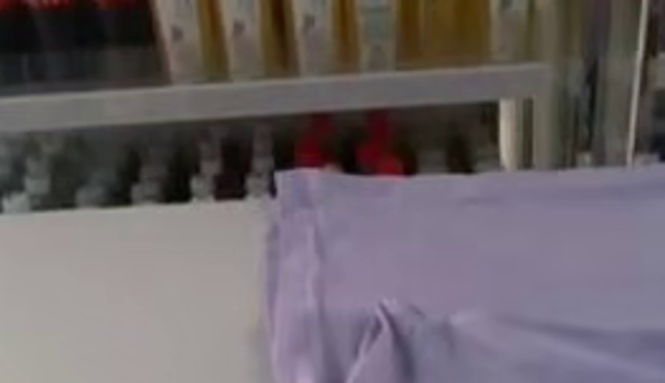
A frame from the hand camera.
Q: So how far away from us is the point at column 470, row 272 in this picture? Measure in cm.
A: 37.4 centimeters
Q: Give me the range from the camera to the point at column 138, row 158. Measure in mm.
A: 1211 millimeters
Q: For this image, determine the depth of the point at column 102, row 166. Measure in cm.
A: 117.7 centimeters
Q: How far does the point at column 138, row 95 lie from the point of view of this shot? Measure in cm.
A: 95.0 centimeters
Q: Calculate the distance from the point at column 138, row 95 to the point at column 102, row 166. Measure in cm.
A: 26.0 centimeters
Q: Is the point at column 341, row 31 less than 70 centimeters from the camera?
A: No
